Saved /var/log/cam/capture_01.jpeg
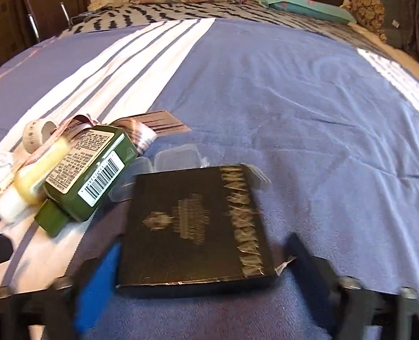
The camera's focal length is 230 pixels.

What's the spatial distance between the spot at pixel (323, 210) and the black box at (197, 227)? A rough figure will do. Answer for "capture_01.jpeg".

3 inches

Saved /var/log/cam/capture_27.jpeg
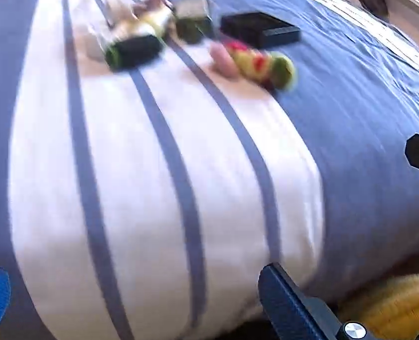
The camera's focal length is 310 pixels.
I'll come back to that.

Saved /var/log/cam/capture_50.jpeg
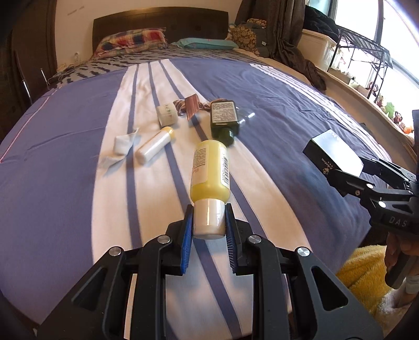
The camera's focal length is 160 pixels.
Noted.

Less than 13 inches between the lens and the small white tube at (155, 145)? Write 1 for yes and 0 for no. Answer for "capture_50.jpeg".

1

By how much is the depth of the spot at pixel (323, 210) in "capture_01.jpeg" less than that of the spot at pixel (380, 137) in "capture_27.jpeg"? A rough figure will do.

5 inches

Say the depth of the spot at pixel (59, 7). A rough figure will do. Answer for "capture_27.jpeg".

15 inches

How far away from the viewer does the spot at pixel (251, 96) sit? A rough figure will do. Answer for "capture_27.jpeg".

9 inches

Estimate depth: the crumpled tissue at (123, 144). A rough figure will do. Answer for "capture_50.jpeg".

7 inches

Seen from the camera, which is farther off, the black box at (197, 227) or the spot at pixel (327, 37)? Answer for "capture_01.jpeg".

the spot at pixel (327, 37)

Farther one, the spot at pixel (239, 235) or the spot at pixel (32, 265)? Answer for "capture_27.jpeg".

the spot at pixel (239, 235)

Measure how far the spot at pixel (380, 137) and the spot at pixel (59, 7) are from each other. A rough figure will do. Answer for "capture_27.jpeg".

17 inches

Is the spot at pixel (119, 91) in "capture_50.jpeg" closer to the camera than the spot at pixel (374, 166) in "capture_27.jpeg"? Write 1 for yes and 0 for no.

0

